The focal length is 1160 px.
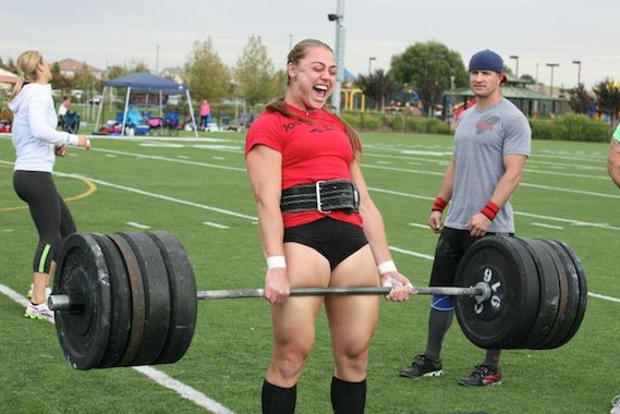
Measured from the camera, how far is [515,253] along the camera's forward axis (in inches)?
212

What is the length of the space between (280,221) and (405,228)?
1041 centimetres

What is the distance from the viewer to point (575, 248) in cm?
1362

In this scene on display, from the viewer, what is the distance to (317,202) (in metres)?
4.92

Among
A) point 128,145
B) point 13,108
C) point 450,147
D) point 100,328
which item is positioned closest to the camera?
point 100,328

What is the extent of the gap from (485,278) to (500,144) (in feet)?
5.07

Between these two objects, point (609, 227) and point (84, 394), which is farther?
point (609, 227)

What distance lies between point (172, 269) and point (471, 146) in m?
2.92

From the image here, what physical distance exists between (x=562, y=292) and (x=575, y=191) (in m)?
17.6

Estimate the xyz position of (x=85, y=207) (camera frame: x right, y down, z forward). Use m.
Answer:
(-3.19, 0.01, 16.43)

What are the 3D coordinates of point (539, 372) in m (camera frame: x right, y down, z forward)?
(1.47, 1.06, 7.41)

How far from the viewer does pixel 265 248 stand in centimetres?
482

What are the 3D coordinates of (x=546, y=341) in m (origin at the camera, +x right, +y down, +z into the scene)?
(1.12, 0.64, 5.47)

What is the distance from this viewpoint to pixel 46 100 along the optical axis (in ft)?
26.9

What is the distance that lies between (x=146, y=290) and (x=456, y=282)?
1.97 metres

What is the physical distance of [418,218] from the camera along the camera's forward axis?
16405 millimetres

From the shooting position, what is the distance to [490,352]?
7.04 metres

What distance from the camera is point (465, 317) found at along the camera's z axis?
5743mm

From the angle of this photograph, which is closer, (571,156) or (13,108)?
(13,108)

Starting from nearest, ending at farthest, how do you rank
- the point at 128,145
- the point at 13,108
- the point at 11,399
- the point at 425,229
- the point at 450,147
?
the point at 11,399 < the point at 13,108 < the point at 425,229 < the point at 128,145 < the point at 450,147

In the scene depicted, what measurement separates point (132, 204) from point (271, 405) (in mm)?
12543

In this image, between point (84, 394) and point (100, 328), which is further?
point (84, 394)

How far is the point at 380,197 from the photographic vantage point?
19514 mm
